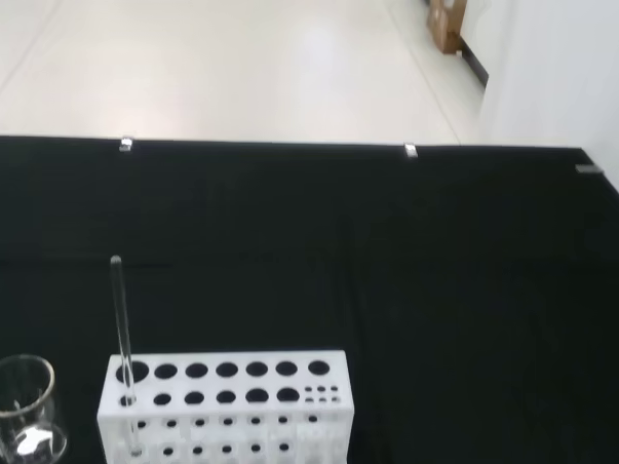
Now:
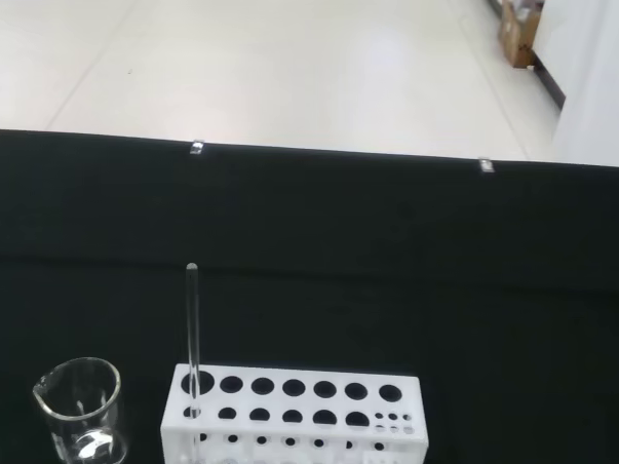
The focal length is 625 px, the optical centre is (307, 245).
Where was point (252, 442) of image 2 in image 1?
[189, 425]
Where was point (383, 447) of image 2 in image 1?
[316, 419]
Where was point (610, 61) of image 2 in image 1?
[524, 45]
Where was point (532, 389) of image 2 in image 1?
[454, 356]
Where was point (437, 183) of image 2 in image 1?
[364, 168]
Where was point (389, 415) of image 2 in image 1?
[318, 388]
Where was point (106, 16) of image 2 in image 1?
[30, 14]
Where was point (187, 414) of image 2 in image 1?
[122, 402]
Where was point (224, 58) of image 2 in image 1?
[156, 52]
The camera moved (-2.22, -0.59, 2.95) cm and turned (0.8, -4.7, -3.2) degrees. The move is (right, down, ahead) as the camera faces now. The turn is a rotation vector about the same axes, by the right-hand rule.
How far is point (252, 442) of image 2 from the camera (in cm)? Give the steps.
Same point in image 1: (189, 425)
Lens distortion: small
Corrected for the turn = (189, 425) rotated by (-0.8, 4.7, 3.2) degrees = (231, 427)
Shift in x = 231 - 252 = -21 px
Pixels from centre = 231 - 307 = -76 px
Depth = (focal length * move right - pixels from centre * move ahead) / shift = (625 * (-2.22) - (-76) * 2.95) / (-21) = (-1387.5 - (-224.2)) / (-21) = -1163.3 / (-21) = 55.4 cm
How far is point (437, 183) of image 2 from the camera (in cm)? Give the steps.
Same point in image 1: (364, 168)
Lens distortion: small
Corrected for the turn = (364, 168) rotated by (-0.8, 4.7, 3.2) degrees = (420, 181)
Shift in x = 420 - 437 = -17 px
Pixels from centre = 420 - 307 = 113 px
Depth = (focal length * move right - pixels from centre * move ahead) / shift = (625 * (-2.22) - 113 * 2.95) / (-17) = (-1387.5 - 333.35) / (-17) = -1720.85 / (-17) = 101.2 cm
